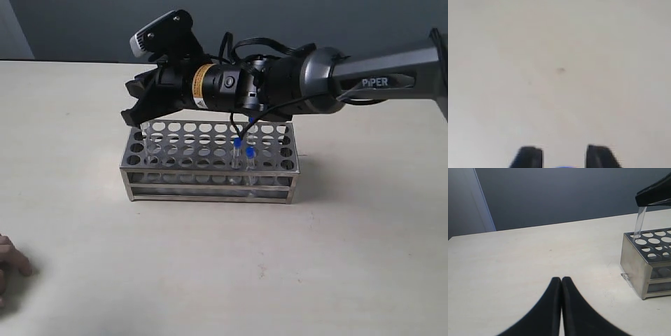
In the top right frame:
[request] How far does the camera sit from the spot at 606,88, in mm?
[reply] 388 millimetres.
[request] Find the distance between the spot at 520,11 and the camera. Give it in mm.
[reply] 478 millimetres.
[request] Less than 300 millimetres between the lens and the spot at 468,54?
[reply] No.
[request] How far away from the viewer does the spot at 624,26 sit, in mm?
[reply] 460 millimetres.
[request] How far is the spot at 549,62 from where the picture was taken, in mm?
[reply] 415 millimetres.
[request] More than 200 millimetres between the camera and the spot at 614,57?
[reply] Yes.
[request] Could you estimate how far the spot at 503,61 is from the camera, in mm?
[reply] 416 millimetres.
